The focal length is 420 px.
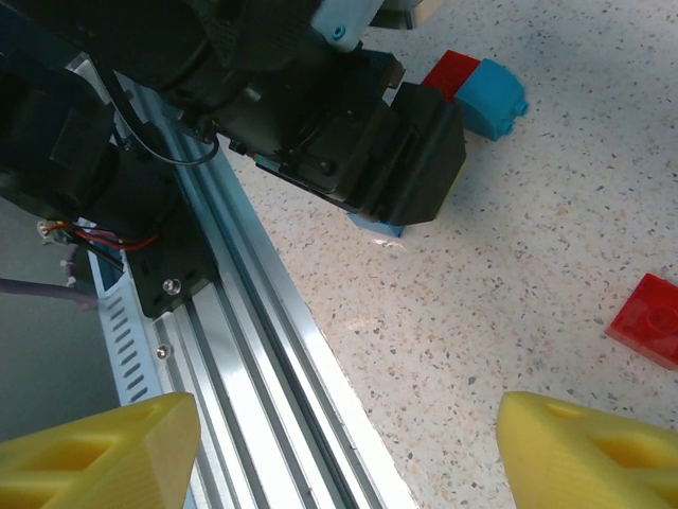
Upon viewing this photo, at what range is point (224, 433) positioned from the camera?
10.87 inches

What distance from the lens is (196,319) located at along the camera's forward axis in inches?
12.51

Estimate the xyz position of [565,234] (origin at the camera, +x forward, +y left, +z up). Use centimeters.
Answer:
(23.5, -12.8, 1.4)

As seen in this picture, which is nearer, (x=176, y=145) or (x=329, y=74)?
(x=329, y=74)

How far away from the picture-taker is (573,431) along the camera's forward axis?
0.229 ft

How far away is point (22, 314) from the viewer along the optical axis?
0.397 m

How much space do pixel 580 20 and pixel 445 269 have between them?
0.631ft

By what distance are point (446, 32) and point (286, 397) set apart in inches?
11.42

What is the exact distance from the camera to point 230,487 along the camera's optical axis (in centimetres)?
26.1

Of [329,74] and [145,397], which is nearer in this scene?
[329,74]

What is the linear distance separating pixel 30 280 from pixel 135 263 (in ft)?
0.506

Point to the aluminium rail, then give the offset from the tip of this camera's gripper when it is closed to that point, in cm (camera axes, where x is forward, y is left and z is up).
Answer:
(266, 351), offset (19.1, 5.2, -2.9)

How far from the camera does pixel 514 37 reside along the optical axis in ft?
0.950

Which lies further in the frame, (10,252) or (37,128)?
(10,252)

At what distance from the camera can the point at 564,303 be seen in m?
0.224

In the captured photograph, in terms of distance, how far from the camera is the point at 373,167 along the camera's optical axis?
17.4cm

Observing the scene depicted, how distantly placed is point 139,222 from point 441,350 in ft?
0.831

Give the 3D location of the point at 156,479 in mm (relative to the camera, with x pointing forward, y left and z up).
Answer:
(74, 33, -40)
